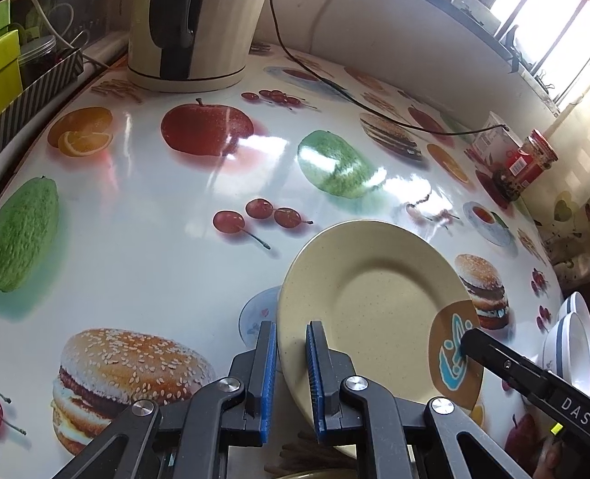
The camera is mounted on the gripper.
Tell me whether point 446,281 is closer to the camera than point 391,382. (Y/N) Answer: N
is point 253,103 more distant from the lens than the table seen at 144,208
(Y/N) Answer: Y
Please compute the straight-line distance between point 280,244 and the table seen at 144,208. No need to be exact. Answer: about 9 cm
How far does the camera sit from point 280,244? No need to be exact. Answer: about 18 cm
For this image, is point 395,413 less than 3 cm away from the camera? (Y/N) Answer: N
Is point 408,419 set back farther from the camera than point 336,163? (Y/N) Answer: N
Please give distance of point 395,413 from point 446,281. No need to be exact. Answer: about 13 cm
